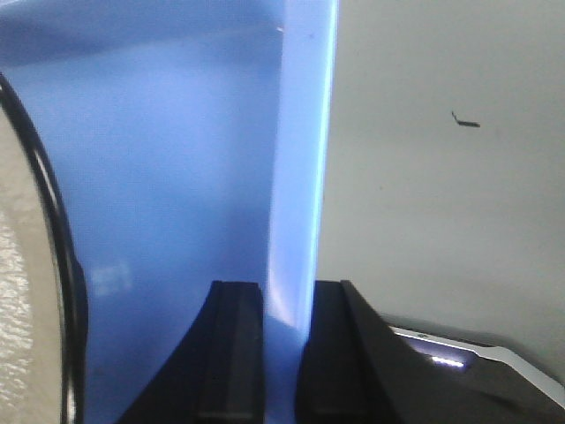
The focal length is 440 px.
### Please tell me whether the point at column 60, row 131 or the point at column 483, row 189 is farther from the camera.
point at column 483, row 189

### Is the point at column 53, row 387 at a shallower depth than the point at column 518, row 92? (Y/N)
Y

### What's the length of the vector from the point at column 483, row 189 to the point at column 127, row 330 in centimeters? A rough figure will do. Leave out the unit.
97

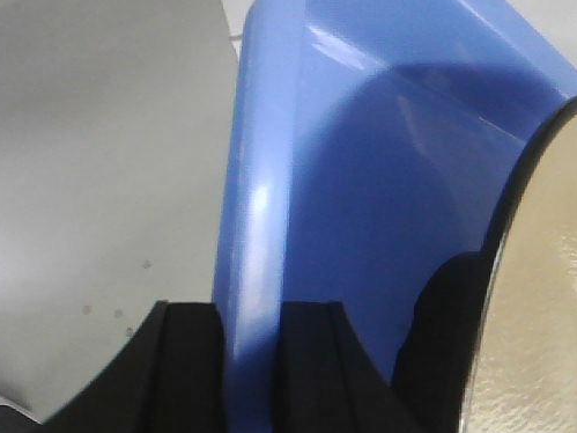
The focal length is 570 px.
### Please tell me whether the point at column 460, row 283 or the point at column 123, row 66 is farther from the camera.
point at column 123, row 66

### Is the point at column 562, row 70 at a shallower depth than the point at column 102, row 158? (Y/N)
Y

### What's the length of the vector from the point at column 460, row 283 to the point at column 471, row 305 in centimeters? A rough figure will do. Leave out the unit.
6

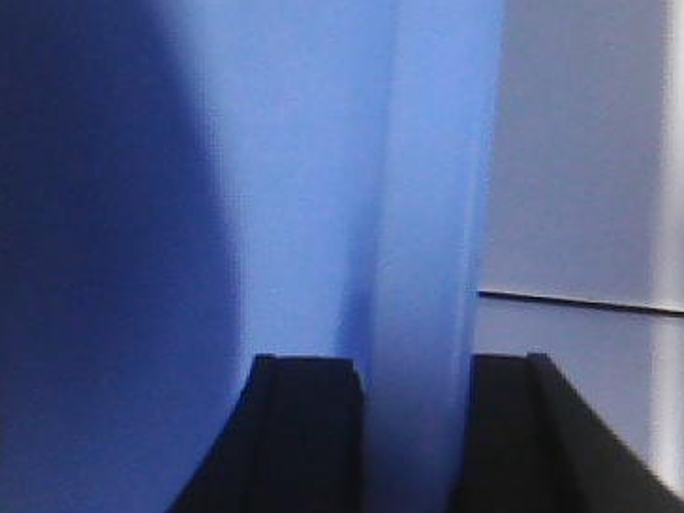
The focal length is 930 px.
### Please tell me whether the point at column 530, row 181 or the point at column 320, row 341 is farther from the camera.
point at column 530, row 181

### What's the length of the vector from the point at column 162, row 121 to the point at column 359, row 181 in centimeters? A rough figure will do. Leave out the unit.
5

